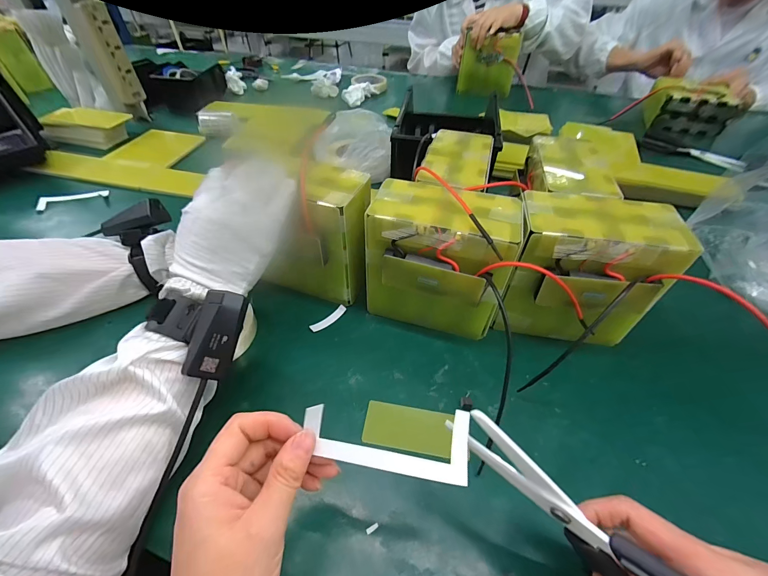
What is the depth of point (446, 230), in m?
0.31
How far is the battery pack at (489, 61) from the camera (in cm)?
86.9
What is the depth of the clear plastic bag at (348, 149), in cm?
61.8
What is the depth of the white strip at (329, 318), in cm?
39.7
